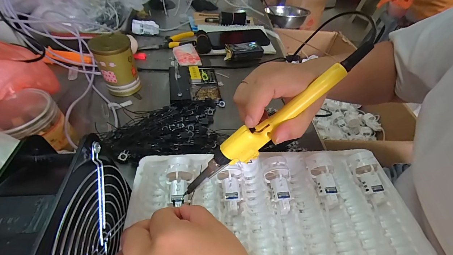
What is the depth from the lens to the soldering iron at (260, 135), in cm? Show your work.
Opposite edges: (188, 194), (368, 41)
Physical span across the view: about 24.1 cm
Span in the image = sqrt((368 - 188)^2 + (194 - 41)^2) = 236 px
Focal length: about 220 px
Depth = focal length * physical span / span in the image = 220 * 24.1 / 236 = 22.5 cm
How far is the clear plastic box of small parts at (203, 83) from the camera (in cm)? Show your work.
Opposite edges: (204, 68), (204, 99)
Physical span across the view: about 6.8 cm
Span in the image = 99 - 68 = 31 px
Depth = focal length * physical span / span in the image = 220 * 6.8 / 31 = 48.3 cm
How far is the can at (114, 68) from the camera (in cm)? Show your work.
Opposite edges: (116, 32), (116, 96)
Physical span across the view: about 12.2 cm
Span in the image = 96 - 32 = 64 px
Depth = focal length * physical span / span in the image = 220 * 12.2 / 64 = 41.9 cm
